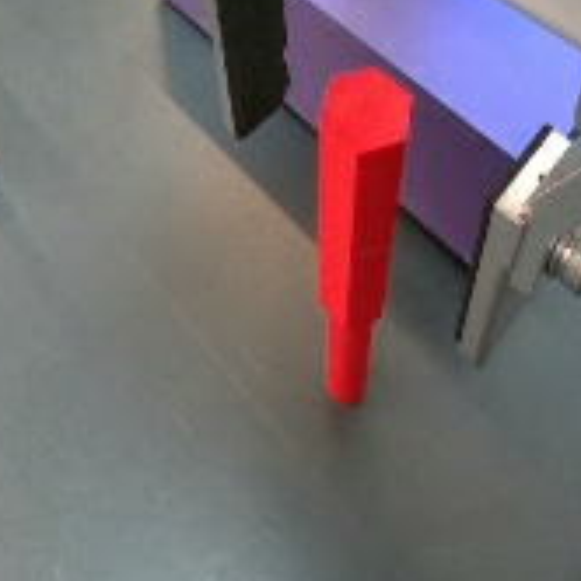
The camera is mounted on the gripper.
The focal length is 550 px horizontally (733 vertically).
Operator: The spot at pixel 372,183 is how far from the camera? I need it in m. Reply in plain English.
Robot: The estimated depth of the spot at pixel 372,183 from the camera is 0.127 metres.
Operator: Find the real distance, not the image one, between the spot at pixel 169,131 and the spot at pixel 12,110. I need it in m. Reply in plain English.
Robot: Measured in 3D, the distance from the spot at pixel 169,131 to the spot at pixel 12,110 is 0.080 metres.
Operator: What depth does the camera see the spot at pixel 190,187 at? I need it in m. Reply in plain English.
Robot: The photo places the spot at pixel 190,187 at a depth of 0.255 metres.
